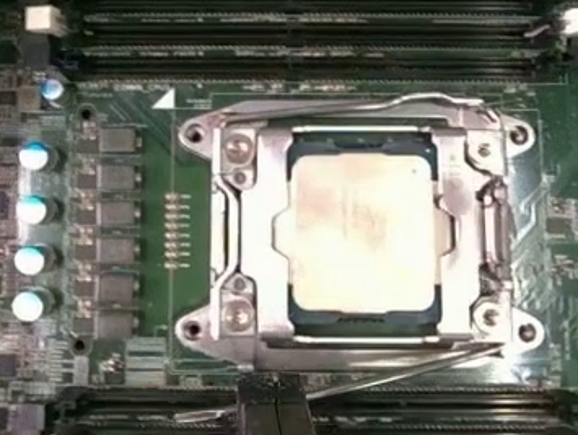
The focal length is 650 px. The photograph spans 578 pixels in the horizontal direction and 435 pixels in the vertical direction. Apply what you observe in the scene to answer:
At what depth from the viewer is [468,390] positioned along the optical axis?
0.617ft

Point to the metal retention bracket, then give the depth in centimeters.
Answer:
(235, 233), 18.1 centimeters

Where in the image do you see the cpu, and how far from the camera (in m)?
(362, 233), 0.180 m

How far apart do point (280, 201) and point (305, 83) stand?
1.41 inches

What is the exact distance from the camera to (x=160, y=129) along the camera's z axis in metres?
0.185

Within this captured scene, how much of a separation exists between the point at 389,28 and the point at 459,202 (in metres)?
0.054

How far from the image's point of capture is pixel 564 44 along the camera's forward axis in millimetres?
182

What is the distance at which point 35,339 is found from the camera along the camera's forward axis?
181 millimetres

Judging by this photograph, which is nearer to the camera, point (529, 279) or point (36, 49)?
point (36, 49)

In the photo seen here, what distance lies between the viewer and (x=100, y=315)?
0.175 m

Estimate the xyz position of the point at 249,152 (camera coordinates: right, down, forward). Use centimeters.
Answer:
(-1.1, -1.8, 18.0)

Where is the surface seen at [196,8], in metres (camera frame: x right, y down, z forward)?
(-0.027, -0.061, 0.183)

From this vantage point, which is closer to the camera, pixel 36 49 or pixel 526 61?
pixel 36 49

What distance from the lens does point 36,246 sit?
175 mm

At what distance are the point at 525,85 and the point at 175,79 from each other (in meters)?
0.103

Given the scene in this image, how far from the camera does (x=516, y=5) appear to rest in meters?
0.190

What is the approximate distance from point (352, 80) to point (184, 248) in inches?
2.70

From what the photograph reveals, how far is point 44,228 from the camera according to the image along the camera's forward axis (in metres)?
0.181
